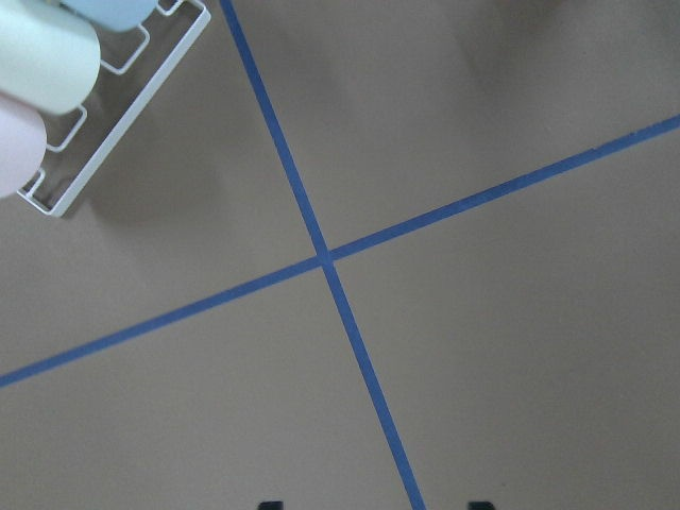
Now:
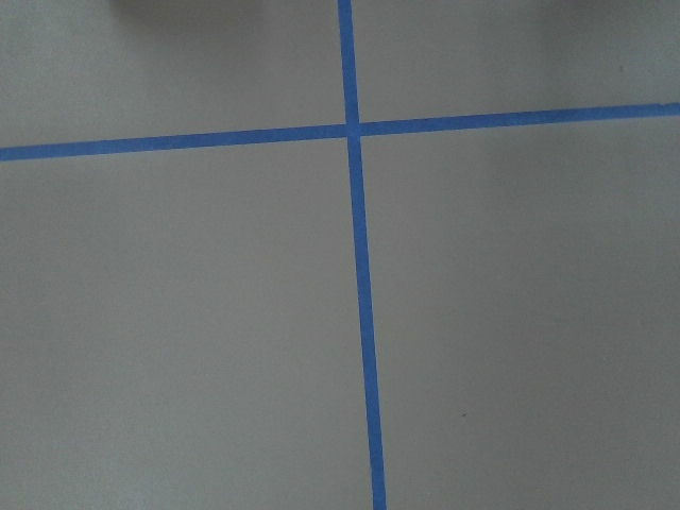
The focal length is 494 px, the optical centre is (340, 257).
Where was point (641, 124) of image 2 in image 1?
[581, 173]
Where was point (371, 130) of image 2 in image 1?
[340, 253]
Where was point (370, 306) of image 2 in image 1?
[387, 410]
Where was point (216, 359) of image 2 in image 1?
[265, 497]
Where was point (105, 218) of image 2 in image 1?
[138, 397]
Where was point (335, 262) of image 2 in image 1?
[344, 379]
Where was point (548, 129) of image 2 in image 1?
[497, 203]
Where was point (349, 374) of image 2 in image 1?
[386, 479]
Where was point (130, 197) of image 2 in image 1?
[154, 373]
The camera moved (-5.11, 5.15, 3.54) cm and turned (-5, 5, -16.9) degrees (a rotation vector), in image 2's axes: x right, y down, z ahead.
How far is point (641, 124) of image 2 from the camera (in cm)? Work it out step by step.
Match in image 1: (581, 173)
Lens distortion: small
Without the rotation = (581, 173) rotated by (5, -5, 16.9) degrees = (552, 199)
Shift in x = 552 - 641 = -89 px
Pixels from centre = 552 - 340 = 212 px
Depth = (focal length · move right - pixels from centre · move ahead) / shift = (494 · (-5.11) - 212 · 3.54) / (-89) = (-2524.34 - 750.48) / (-89) = -3274.82 / (-89) = 36.8 cm
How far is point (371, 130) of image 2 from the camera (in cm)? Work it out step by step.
Match in image 1: (340, 253)
Lens distortion: small
Without the rotation = (340, 253) rotated by (5, -5, 16.9) degrees = (305, 204)
Shift in y = 204 - 130 = 74 px
Pixels from centre = 204 - 257 = -53 px
Depth = (focal length · move down - pixels from centre · move ahead) / shift = (494 · 5.15 - (-53) · 3.54) / 74 = (2544.1 - (-187.62)) / 74 = 2731.72 / 74 = 36.9 cm
